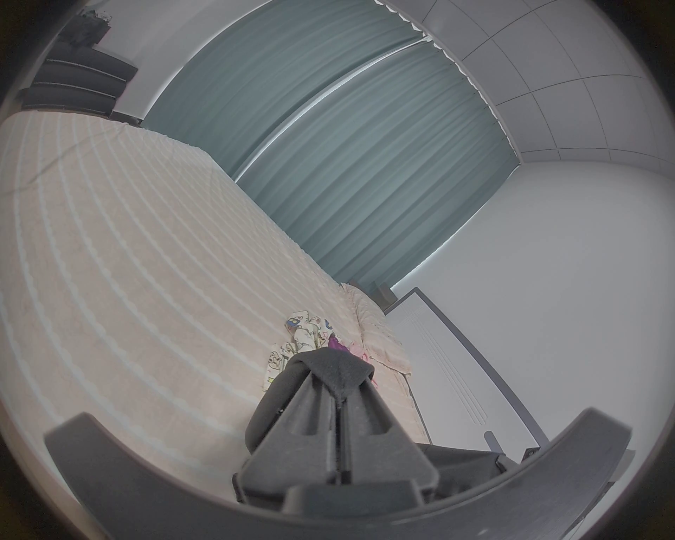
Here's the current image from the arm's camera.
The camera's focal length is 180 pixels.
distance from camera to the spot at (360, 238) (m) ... 1.65
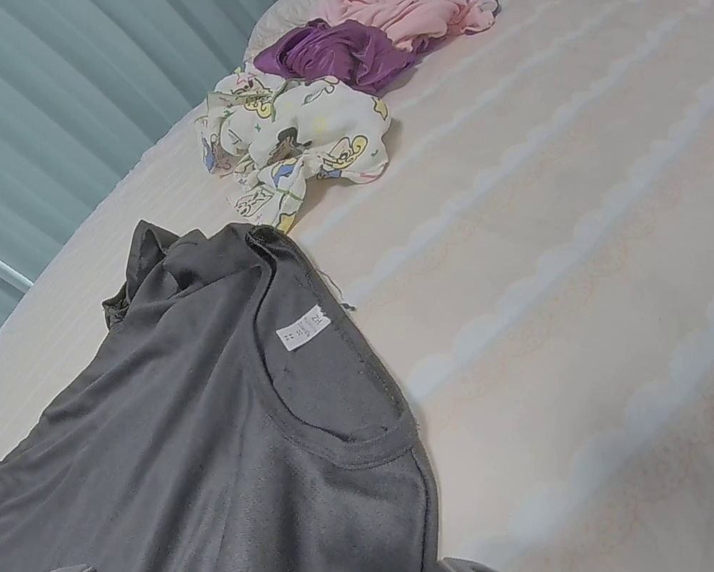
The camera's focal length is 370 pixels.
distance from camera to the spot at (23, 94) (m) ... 1.00
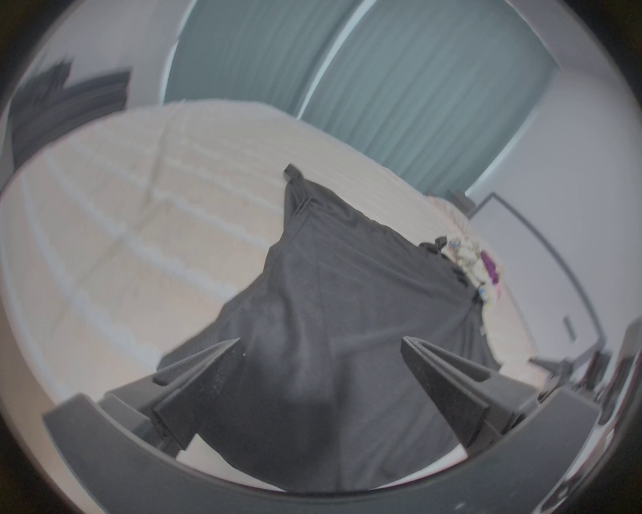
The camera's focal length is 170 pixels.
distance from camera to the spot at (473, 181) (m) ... 1.35
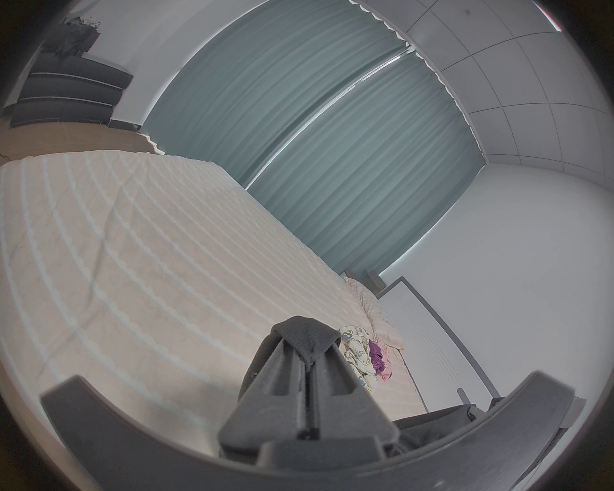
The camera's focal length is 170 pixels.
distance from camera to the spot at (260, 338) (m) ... 0.39
